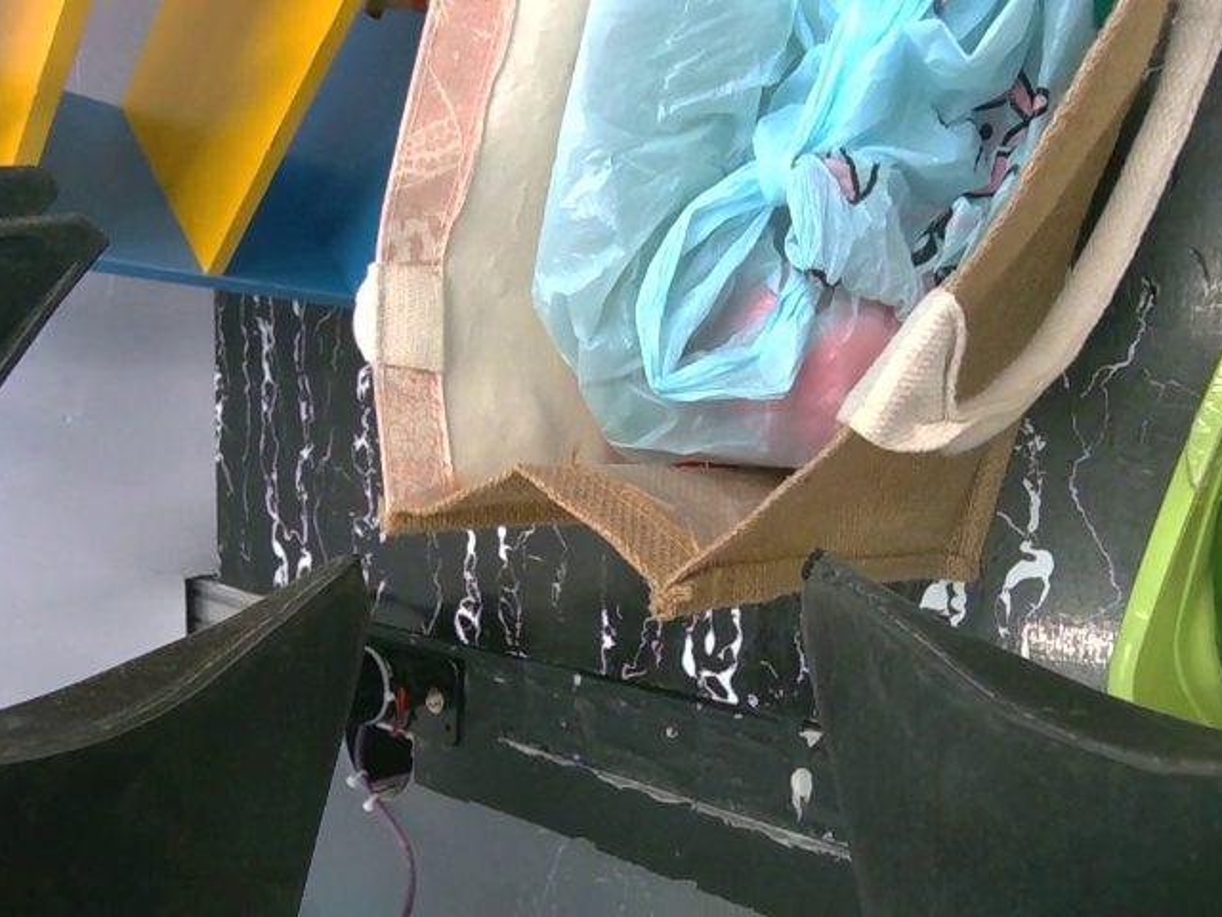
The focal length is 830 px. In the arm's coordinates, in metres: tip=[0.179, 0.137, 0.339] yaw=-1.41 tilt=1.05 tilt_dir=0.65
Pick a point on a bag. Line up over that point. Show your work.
Bag: at (695, 543)
Where the gripper would land: (1002, 503)
Offset right in the picture ≈ -0.027 m
Offset up in the picture ≈ -0.003 m
Picture right, in the arm's axes = (cos(yaw), sin(yaw)) = (cos(-1.41), sin(-1.41)) = (0.160, -0.987)
Picture up, in the arm's axes = (-sin(yaw), cos(yaw)) = (0.987, 0.160)
Move = offset right × picture right + offset up × picture up = -0.027 × (0.160, -0.987) + (-0.003) × (0.987, 0.160) = (-0.007, 0.026) m
Goal = tip + move = (0.179, 0.137) + (-0.007, 0.026) = (0.172, 0.163) m
Distance to move = √((-0.007)² + 0.026²) = 0.027 m
Lined up before moving (within 0.02 m)? 0.027 ≥ 0.02, so no
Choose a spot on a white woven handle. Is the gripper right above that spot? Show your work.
White woven handle: at (904, 411)
Where the gripper would land: (1002, 503)
Offset right in the picture ≈ 0.032 m (as if seen from straight overhead; perspective puts the point's pixel left of the landing spot)
Offset up in the picture ≈ 0.031 m
Picture right, in the arm's axes = (cos(yaw), sin(yaw)) = (cos(-1.41), sin(-1.41)) = (0.160, -0.987)
Picture up, in the arm's axes = (-sin(yaw), cos(yaw)) = (0.987, 0.160)
Move = offset right × picture right + offset up × picture up = 0.032 × (0.160, -0.987) + 0.031 × (0.987, 0.160) = (0.036, -0.027) m
Goal = tip + move = (0.179, 0.137) + (0.036, -0.027) = (0.215, 0.110) m
Distance to move = √(0.036² + (-0.027)²) = 0.045 m
Lined up (within 0.02 m)? 0.045 ≥ 0.02, so no
